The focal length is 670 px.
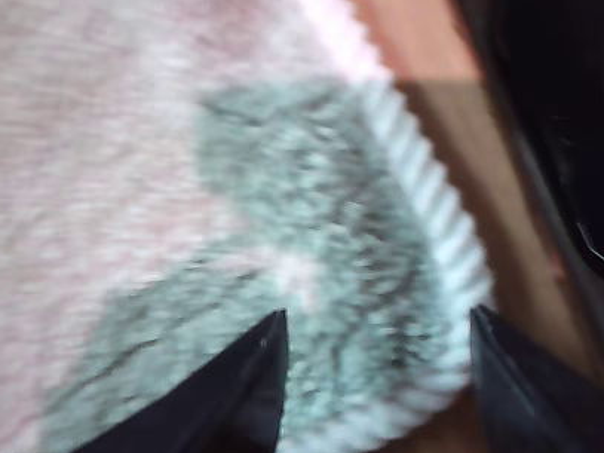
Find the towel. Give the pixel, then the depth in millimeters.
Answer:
(313, 265), 152 millimeters

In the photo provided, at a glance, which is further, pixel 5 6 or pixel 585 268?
pixel 585 268

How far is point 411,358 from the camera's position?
142 millimetres

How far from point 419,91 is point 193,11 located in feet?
0.20

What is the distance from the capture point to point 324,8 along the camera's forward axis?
15.6 centimetres

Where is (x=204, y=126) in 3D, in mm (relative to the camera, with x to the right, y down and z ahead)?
(-24, -24, 164)

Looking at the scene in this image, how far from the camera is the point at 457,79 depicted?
145 mm

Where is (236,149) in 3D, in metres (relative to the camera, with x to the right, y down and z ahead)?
(-0.015, -0.018, 0.160)

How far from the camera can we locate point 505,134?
14.3cm

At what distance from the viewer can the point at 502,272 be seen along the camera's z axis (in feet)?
0.47

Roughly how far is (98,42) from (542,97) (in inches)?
25.29

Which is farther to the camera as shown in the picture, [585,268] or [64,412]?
[585,268]

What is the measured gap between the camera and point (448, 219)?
140 millimetres

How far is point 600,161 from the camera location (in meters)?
0.69

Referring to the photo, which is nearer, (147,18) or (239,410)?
(239,410)

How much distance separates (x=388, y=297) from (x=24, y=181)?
0.10 meters

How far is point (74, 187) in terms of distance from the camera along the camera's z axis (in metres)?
0.17

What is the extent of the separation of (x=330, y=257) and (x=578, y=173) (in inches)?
24.96
